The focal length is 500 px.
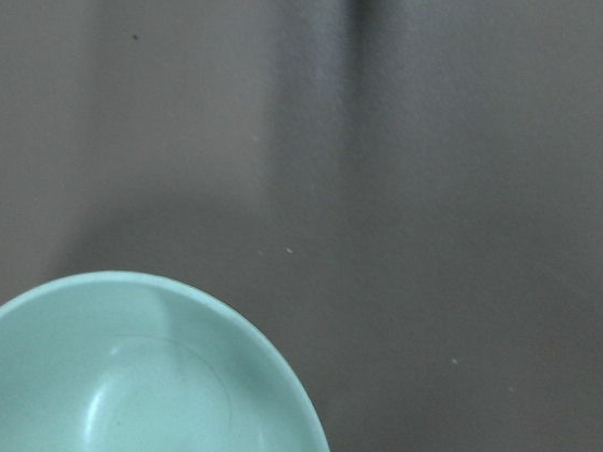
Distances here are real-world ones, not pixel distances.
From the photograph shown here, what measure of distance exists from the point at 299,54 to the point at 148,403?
168 mm

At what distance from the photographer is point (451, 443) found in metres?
0.212

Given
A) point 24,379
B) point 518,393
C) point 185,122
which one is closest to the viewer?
point 24,379

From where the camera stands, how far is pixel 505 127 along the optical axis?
0.224 metres

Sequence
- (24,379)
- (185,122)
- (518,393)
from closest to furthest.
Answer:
(24,379) < (518,393) < (185,122)

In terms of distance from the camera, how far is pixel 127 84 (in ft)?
0.776

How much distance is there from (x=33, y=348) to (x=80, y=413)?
0.036 metres

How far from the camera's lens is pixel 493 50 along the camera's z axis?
0.228m

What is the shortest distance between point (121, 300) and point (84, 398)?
4.9 cm

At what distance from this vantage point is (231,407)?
20.7 centimetres

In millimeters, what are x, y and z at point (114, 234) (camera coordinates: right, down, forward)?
(-86, 4, 229)

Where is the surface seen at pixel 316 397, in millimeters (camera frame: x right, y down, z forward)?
(6, 73, 217)

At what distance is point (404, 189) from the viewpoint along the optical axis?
0.224 m

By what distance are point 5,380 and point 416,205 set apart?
179 mm

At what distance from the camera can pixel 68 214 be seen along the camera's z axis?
231 mm

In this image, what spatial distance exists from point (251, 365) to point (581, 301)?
0.140 meters

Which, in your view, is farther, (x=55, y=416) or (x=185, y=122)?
(x=185, y=122)

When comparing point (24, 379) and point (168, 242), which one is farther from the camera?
point (168, 242)

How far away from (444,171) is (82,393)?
0.590 ft

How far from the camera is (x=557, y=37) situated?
227 millimetres

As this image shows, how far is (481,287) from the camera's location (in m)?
0.218

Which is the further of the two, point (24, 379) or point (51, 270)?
point (51, 270)

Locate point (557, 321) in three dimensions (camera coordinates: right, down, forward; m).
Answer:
(0.107, 0.040, 0.214)
